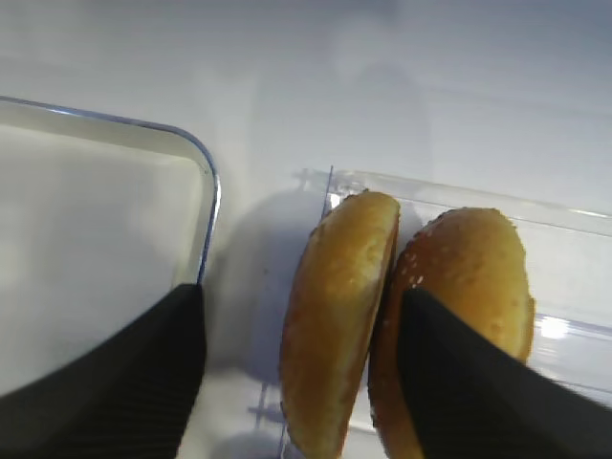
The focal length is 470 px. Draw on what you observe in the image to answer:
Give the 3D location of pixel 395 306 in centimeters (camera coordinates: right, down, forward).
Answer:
(2.8, 3.0, 15.3)

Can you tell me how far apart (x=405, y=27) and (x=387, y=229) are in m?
0.139

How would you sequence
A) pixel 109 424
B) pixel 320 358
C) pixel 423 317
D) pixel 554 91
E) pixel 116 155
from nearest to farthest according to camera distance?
pixel 109 424, pixel 423 317, pixel 320 358, pixel 554 91, pixel 116 155

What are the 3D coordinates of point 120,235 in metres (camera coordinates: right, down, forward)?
(-0.097, 0.011, 0.243)

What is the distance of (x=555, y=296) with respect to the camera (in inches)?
8.70

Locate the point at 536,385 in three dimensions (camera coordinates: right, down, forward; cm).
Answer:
(3.6, 2.7, 7.5)

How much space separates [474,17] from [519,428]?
0.219 metres

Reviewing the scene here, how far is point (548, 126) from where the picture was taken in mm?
226

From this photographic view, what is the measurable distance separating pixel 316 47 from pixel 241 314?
0.142m

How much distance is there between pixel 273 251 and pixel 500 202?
11.4 cm

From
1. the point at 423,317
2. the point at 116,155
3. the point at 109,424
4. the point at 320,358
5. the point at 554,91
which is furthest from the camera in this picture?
the point at 116,155

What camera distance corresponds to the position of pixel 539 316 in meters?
0.221

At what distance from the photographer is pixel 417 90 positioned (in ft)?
0.766

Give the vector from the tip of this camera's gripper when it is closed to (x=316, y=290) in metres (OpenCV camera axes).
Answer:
(0.003, -0.003, 0.012)

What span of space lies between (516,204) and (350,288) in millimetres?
132

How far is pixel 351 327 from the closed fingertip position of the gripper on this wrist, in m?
0.015

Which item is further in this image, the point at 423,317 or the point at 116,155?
the point at 116,155

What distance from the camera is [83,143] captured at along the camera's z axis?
24.9 centimetres

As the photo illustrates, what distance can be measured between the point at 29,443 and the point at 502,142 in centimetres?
22.4

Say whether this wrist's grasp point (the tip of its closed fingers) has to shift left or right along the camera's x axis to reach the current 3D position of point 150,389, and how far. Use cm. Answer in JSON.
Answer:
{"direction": "left", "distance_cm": 2.8}

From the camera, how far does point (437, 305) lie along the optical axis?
0.107 meters

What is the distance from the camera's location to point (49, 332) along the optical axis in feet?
0.794

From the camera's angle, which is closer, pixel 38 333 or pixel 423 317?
pixel 423 317

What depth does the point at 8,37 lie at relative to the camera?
257 mm

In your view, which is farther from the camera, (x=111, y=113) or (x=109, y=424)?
(x=111, y=113)

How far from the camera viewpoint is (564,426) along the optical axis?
61mm

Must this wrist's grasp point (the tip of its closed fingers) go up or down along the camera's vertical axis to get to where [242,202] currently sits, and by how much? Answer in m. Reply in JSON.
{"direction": "up", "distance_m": 0.032}
